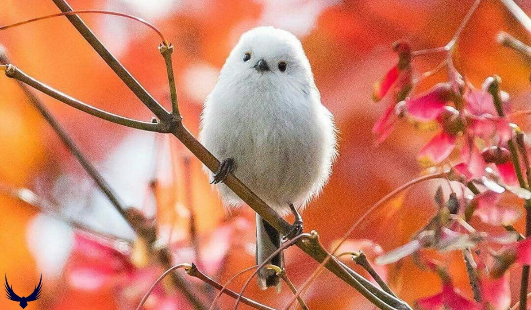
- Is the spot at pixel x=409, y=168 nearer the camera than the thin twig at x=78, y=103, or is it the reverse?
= thin twig at x=78, y=103
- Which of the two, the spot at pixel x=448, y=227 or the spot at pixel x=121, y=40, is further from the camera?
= spot at pixel x=121, y=40
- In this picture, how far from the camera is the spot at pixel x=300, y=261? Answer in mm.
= 503
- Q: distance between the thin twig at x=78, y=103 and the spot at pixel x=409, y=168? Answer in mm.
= 216
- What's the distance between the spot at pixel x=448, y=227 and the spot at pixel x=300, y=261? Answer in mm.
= 204
